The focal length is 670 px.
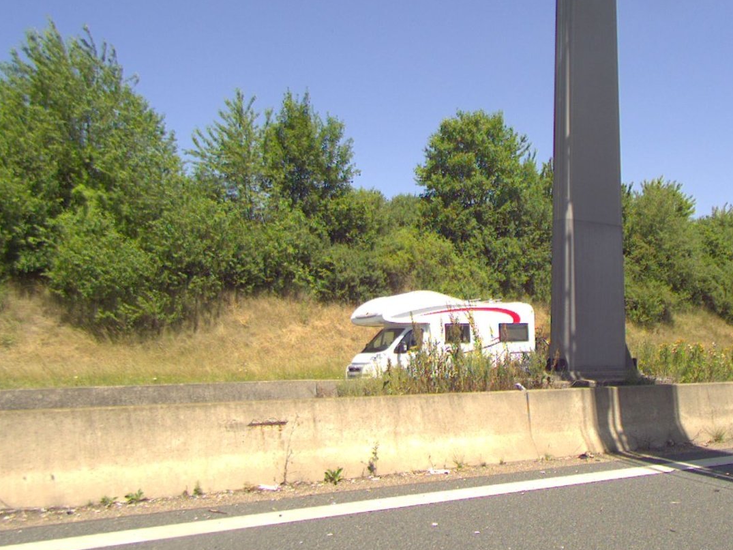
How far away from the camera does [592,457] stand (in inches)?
289

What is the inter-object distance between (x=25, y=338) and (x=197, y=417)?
2356 cm

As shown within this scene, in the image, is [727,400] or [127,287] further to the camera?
[127,287]

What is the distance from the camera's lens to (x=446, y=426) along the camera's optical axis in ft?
23.3

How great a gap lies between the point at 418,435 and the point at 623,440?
2.94 m

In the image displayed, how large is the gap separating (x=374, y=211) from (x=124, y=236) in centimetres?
1572

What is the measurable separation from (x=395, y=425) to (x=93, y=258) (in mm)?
24333

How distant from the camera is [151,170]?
32.4m

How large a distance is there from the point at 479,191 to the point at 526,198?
3.81 m

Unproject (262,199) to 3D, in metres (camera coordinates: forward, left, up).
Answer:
(35.55, 5.32, 3.70)

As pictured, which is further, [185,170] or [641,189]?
[641,189]

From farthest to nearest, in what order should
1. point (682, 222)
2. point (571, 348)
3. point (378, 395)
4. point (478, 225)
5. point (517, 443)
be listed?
point (682, 222), point (478, 225), point (571, 348), point (517, 443), point (378, 395)

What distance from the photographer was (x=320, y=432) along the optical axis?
6.48 m

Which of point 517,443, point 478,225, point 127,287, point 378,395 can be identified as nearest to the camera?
point 378,395

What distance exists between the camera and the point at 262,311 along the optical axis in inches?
1303

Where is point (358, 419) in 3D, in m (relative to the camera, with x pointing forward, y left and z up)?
(6.69, 0.07, -1.39)

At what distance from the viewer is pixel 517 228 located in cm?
4760

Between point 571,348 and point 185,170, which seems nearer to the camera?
point 571,348

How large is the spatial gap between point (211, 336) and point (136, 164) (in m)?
8.30

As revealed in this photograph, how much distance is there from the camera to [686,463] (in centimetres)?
701

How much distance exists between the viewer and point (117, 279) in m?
28.7

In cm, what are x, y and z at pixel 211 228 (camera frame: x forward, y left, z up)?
(3244, 726, 205)

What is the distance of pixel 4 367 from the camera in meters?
22.5
